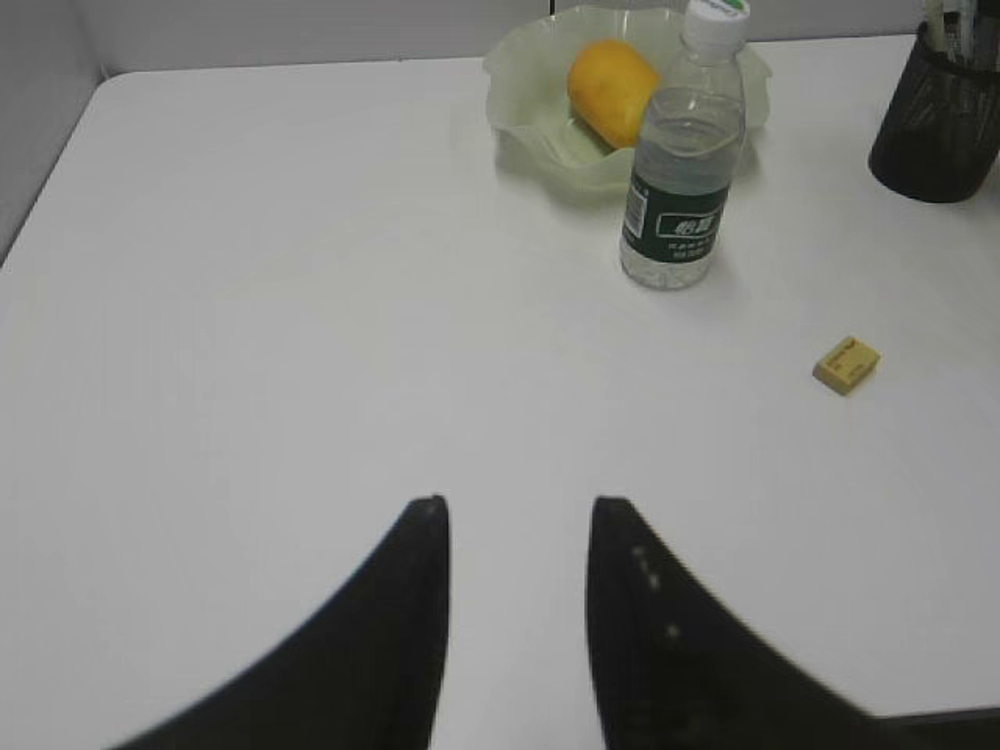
In real life, the yellow eraser at x=852, y=358 is about 1.3 inches long.
The yellow eraser at x=852, y=358 measures 0.9 inches across.
As the crow flies, the yellow eraser at x=852, y=358 to the bottle at x=692, y=132 is 6.2 inches.
